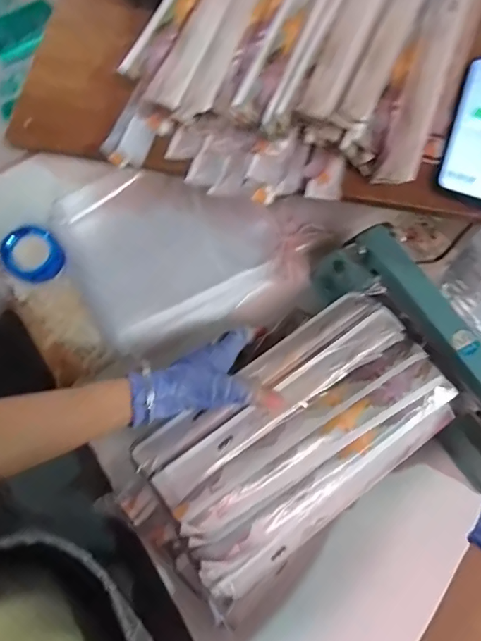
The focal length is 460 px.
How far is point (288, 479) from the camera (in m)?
0.397
